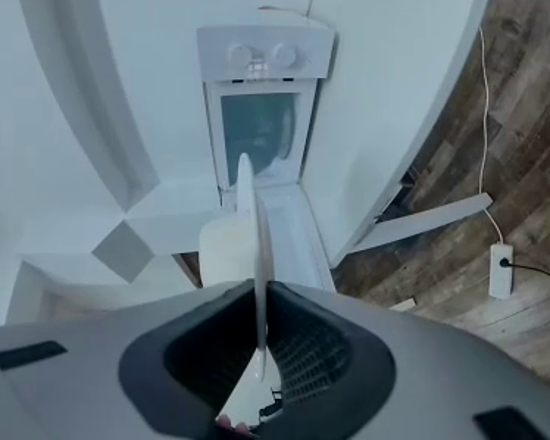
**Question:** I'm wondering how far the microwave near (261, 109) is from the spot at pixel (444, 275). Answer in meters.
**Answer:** About 1.220 meters apart.

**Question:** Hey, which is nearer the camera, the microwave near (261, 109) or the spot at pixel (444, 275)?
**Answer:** The microwave near (261, 109) is nearer the lens.

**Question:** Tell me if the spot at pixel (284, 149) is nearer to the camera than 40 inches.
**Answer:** yep

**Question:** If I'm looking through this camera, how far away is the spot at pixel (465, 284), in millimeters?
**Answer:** Around 900 millimeters.

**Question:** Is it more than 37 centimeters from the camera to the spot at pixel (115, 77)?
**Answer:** yep

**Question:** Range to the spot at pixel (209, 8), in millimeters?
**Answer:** The camera is 428 millimeters from the spot at pixel (209, 8).

